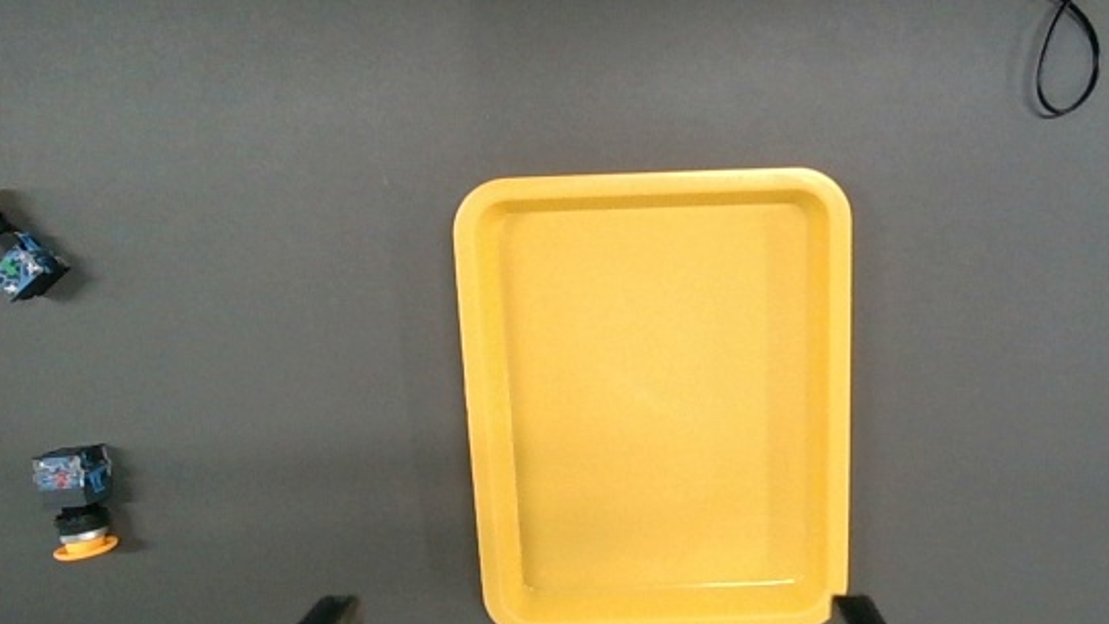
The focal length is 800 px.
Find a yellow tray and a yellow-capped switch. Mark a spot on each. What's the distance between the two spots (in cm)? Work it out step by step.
Yellow tray: pixel (654, 405), depth ≈ 57.4 cm
Yellow-capped switch: pixel (74, 501), depth ≈ 57.1 cm
Difference in the image plane ≈ 42.6 cm
Depth difference = 57.4 - 57.1 = 0.3 cm
Straight-line distance = √(difference in the image plane² + depth difference²) = √(42.6² + 0.3²) = 42.6 cm
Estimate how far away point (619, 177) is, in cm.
52.4
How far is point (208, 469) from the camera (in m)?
0.590
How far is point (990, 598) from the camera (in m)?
0.600
